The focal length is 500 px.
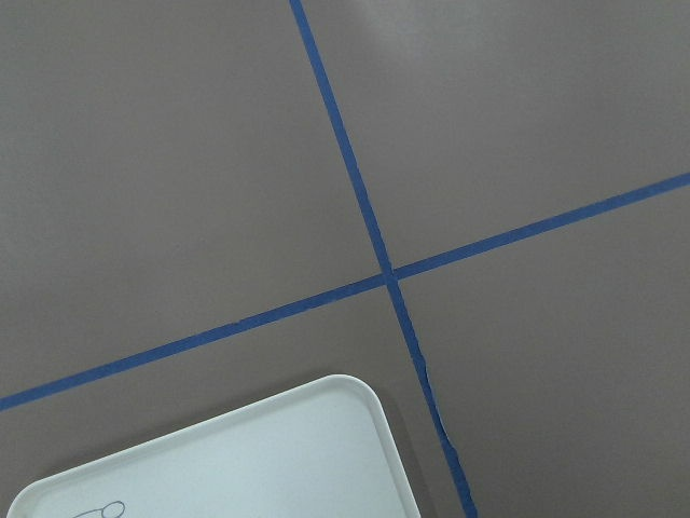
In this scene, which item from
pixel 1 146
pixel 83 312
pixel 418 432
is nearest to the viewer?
pixel 418 432

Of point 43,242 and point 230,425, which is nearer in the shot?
point 230,425

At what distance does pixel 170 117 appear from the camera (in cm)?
45.5

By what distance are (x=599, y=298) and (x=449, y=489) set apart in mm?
195

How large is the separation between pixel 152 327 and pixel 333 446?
179 millimetres

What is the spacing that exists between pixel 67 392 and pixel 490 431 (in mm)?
346

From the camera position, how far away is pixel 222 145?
44.7 centimetres

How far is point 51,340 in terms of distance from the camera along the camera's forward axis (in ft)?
1.389

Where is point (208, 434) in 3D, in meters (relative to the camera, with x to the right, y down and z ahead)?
(-0.110, 0.138, 0.402)

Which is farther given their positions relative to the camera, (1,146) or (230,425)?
(1,146)

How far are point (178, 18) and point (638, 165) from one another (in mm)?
435

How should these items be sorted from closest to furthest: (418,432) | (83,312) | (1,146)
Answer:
(418,432), (83,312), (1,146)

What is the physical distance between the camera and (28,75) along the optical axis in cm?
46.9

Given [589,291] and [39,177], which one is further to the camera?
[39,177]

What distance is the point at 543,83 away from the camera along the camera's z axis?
443 mm

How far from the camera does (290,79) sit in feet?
1.495

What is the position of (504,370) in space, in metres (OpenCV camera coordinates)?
(0.127, 0.087, 0.402)

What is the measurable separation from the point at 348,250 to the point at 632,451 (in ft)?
0.892

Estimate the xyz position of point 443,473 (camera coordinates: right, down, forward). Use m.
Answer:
(0.076, 0.164, 0.390)

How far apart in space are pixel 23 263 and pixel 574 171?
1.585 feet

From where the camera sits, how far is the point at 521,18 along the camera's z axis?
1.494 feet

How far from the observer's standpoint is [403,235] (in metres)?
0.425

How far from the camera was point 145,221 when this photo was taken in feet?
1.438
